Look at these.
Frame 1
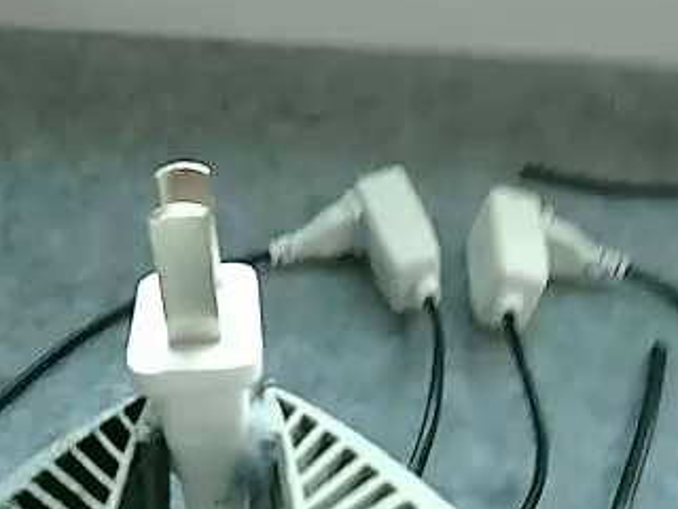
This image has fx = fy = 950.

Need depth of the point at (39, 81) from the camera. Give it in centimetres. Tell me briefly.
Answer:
42.6cm, roughly.
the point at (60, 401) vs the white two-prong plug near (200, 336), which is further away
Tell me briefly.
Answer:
The point at (60, 401).
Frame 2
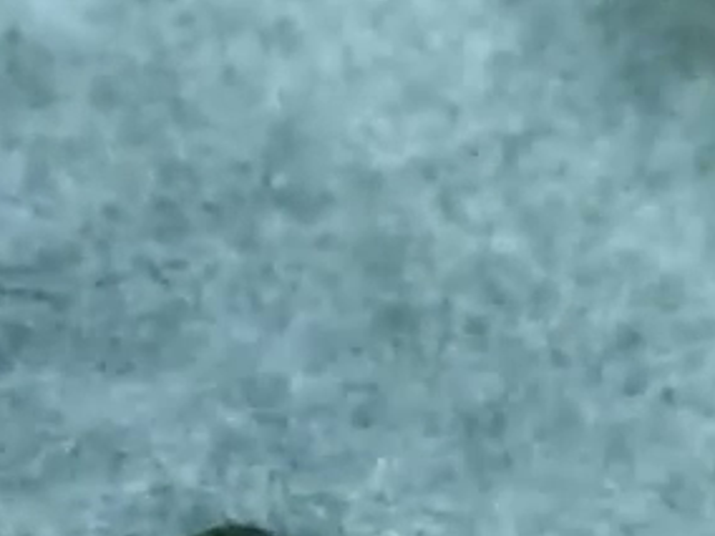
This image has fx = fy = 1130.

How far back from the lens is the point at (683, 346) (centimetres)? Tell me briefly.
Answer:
Depth: 12.3cm.
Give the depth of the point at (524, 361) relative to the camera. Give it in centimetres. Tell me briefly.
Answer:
12.3cm, roughly.
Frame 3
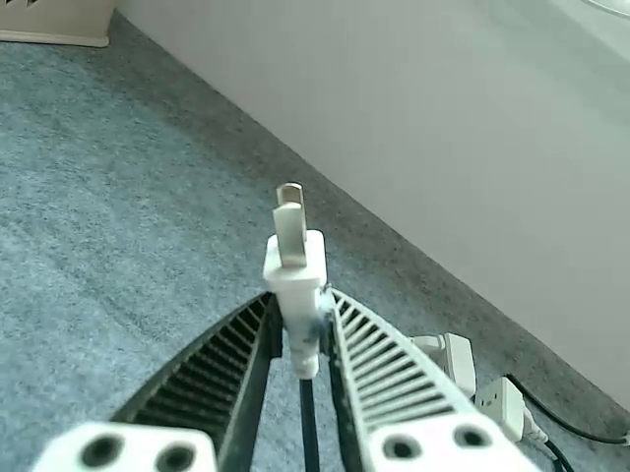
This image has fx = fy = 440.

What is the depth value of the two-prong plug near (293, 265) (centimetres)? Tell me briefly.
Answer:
Somewhere near 11.4cm.
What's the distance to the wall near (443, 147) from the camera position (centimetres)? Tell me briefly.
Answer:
Maybe 42.0cm.
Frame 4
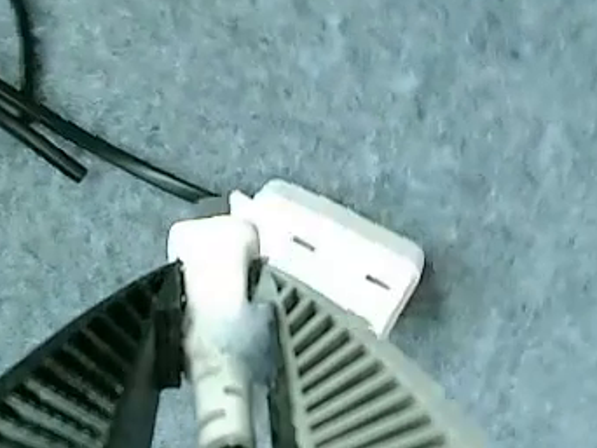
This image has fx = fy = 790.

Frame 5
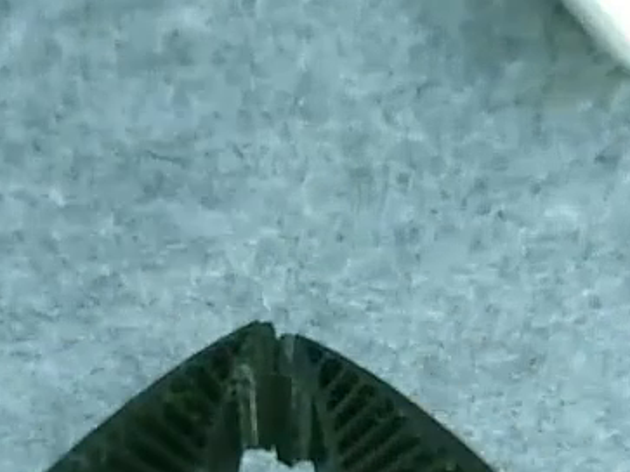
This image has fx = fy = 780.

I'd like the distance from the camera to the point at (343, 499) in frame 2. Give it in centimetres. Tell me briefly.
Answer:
Maybe 12.7cm.
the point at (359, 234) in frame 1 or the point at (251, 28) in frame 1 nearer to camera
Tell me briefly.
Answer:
That's the point at (359, 234) in frame 1.
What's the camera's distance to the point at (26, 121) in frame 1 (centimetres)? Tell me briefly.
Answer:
Somewhere near 40.3cm.
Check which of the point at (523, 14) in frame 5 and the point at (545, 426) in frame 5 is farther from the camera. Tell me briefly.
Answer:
The point at (545, 426) in frame 5 sits farther back.
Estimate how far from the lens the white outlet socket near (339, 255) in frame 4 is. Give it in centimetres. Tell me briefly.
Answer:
Estimated at 20.9cm.
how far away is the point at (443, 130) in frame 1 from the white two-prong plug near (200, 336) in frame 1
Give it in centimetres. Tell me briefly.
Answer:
Approximately 34.3cm.
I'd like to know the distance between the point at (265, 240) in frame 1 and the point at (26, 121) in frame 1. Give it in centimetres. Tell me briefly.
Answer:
Estimated: 12.3cm.
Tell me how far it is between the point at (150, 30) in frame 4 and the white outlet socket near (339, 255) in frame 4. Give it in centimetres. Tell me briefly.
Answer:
Approximately 8.3cm.
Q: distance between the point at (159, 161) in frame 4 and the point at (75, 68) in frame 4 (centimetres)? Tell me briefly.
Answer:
About 3.7cm apart.
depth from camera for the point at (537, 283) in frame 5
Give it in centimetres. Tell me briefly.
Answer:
15.1cm, roughly.
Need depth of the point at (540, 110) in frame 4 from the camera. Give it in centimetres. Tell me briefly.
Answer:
Somewhere near 20.8cm.
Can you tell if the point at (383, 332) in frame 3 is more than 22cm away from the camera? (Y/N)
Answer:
N.
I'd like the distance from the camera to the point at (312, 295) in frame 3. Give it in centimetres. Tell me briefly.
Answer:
The depth is 11.6cm.
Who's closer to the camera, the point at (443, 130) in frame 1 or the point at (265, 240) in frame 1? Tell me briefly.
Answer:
The point at (265, 240) in frame 1 is closer to the camera.
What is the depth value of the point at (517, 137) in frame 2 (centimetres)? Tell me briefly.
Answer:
It's 12.0cm away.
